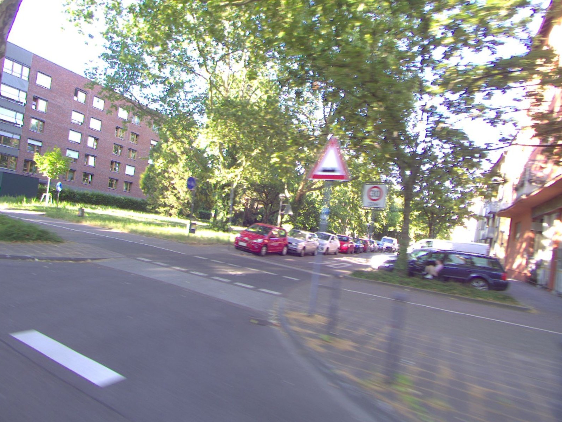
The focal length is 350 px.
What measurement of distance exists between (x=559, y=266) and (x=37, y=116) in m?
61.0

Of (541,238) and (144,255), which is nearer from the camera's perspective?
(144,255)

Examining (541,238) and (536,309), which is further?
(541,238)

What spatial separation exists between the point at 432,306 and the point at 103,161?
62.8 meters

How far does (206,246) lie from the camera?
53.9 ft

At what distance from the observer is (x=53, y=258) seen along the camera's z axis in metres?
8.30

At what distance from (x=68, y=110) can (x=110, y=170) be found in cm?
1153

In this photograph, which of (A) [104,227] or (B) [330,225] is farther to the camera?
(B) [330,225]

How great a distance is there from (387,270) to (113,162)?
196ft

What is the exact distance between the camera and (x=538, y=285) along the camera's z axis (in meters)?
19.2

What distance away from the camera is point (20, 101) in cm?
4738

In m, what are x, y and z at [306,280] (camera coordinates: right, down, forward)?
(0.75, 2.04, 10.54)

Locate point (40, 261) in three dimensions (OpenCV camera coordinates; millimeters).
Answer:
(-5806, 1178, 8037)

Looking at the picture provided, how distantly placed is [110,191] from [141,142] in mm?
11453

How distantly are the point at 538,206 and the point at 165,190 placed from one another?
39990 mm

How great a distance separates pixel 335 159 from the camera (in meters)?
5.97

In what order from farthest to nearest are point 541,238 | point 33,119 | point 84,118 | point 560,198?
point 84,118
point 33,119
point 541,238
point 560,198

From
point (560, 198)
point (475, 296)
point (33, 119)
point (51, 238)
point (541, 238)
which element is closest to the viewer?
point (51, 238)

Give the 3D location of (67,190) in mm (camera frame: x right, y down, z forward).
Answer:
(-29823, -2735, 46783)

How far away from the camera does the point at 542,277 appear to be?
1904cm

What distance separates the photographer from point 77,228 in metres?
16.6

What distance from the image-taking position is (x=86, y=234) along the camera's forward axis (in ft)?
48.5

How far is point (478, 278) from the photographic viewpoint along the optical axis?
43.2ft
